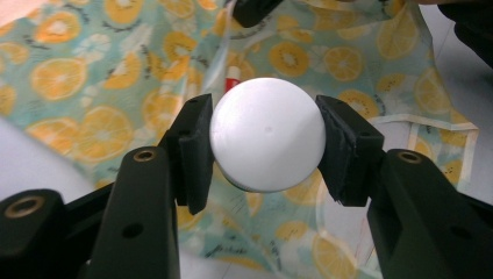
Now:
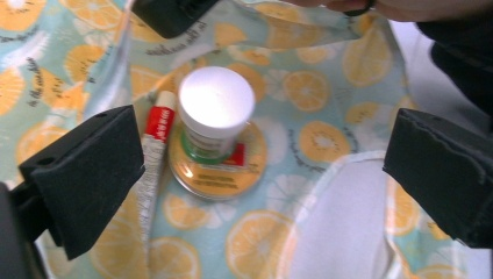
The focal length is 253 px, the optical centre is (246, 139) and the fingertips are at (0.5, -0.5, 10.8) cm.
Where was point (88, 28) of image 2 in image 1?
[173, 18]
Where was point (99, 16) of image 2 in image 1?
[179, 7]
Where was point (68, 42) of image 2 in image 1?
[162, 30]
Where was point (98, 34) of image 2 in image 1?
[180, 22]
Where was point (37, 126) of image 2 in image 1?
[152, 92]
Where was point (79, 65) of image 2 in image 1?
[170, 48]
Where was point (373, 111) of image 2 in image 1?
[400, 80]
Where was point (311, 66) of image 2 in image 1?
[348, 42]
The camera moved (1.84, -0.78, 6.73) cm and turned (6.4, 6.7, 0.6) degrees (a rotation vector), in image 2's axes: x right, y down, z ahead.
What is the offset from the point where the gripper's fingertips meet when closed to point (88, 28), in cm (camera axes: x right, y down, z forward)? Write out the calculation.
In image 1: (173, 18)
Lens distortion: small
With the camera's turn undone = (173, 18) rotated by (-6.4, -6.7, -0.6) degrees = (143, 48)
Disparity in x = 143 - 88 = 55 px
Pixels from centre = 143 - 246 = -103 px
Depth = (focal length * move right - pixels from centre * move ahead) / disparity = (253 * 1.84 - (-103) * 6.73) / 55 = (465.52 - (-693.19)) / 55 = 1158.71 / 55 = 21.1 cm
Right of the camera: about -13.3 cm
Down from the camera: about -9.4 cm
From the fingertips = (right, down, depth) - fingertips = (-13.3, -9.4, 21.1) - (0.5, -0.5, 10.8) = (-13.8, -8.9, 10.3) cm
Between the fingers? no
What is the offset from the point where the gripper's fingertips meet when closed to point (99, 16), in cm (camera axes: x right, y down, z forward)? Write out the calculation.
In image 1: (179, 7)
Lens distortion: small
With the camera's turn undone = (179, 7) rotated by (-6.4, -6.7, -0.6) degrees = (149, 38)
Disparity in x = 149 - 99 = 50 px
Pixels from centre = 149 - 246 = -97 px
Depth = (focal length * move right - pixels from centre * move ahead) / disparity = (253 * 1.84 - (-97) * 6.73) / 50 = (465.52 - (-652.81)) / 50 = 1118.33 / 50 = 22.4 cm
Right of the camera: about -13.2 cm
Down from the camera: about -11.0 cm
From the fingertips = (right, down, depth) - fingertips = (-13.2, -11.0, 22.4) - (0.5, -0.5, 10.8) = (-13.7, -10.5, 11.6) cm
Between the fingers? no
